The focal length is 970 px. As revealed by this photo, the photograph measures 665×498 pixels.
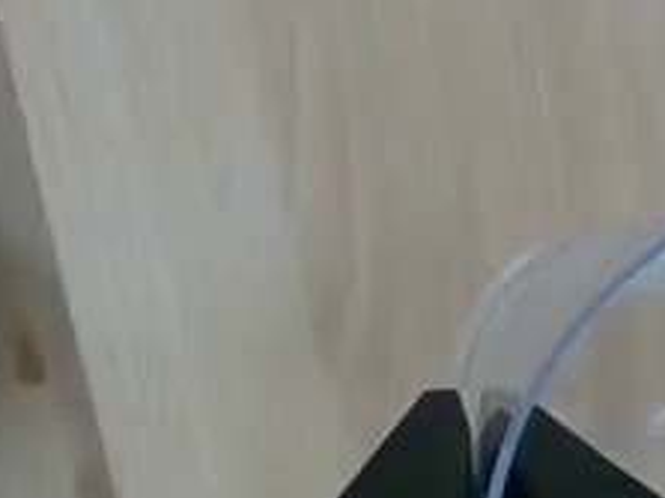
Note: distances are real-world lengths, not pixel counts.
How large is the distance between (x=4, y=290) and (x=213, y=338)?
0.182m

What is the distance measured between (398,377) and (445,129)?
1.97 inches

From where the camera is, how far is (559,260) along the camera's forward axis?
188 mm

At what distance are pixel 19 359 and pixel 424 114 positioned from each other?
0.220m

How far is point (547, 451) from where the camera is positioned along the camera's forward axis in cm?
8.8

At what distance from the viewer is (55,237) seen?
20.2 cm

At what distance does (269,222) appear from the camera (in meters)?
0.196

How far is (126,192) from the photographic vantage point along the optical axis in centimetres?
19.9

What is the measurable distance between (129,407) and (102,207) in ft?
0.134

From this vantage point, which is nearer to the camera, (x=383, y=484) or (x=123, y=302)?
(x=383, y=484)

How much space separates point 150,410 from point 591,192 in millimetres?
99

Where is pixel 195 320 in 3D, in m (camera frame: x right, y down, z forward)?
(-0.027, 0.014, 0.199)

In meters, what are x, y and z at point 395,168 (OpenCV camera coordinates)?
(0.013, -0.016, 0.192)

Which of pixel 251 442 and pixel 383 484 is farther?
pixel 251 442

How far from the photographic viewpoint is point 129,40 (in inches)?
7.76

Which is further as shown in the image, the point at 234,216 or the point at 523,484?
the point at 234,216

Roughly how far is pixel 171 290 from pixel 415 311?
0.162ft

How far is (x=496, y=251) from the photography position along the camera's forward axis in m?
0.190

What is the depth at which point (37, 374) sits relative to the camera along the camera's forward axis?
35.6cm

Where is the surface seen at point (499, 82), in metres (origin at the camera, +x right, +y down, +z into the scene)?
(0.033, -0.033, 0.189)

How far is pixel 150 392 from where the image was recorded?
20.1 centimetres
